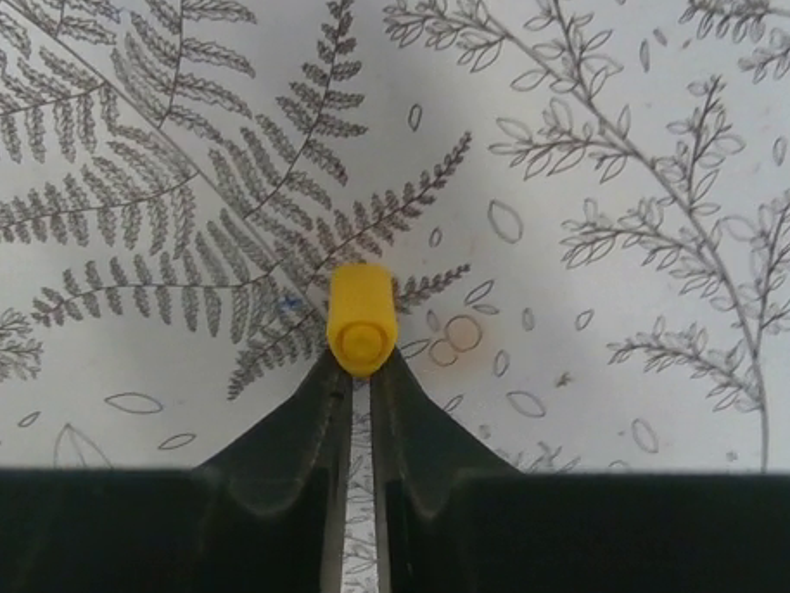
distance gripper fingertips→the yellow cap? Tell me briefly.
2.1 cm, roughly.
